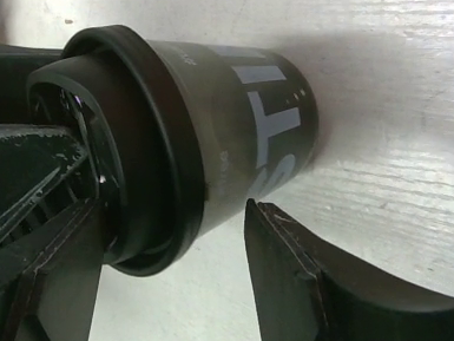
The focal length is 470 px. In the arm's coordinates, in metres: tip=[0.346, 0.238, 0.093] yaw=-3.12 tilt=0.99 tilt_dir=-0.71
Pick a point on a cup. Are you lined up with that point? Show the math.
Cup: pixel (238, 132)
Spot straight below the gripper: (167, 187)
Gap right in the image ≈ 0.006 m
Gap up in the image ≈ 0.015 m
Image right, in the arm's axes = (cos(yaw), sin(yaw)) = (cos(-3.12), sin(-3.12)) = (-1.000, -0.022)
Image up, in the arm's axes = (-sin(yaw), cos(yaw)) = (0.022, -1.000)
Move = gap right × image right + gap up × image up = 0.006 × (-1.000, -0.022) + 0.015 × (0.022, -1.000) = (-0.006, -0.015) m
Goal = tip + move = (0.346, 0.238) + (-0.006, -0.015) = (0.340, 0.223) m
Length of the move = √((-0.006)² + (-0.015)²) = 0.016 m
Lined up (within 0.02 m)? 0.016 < 0.02, so yes
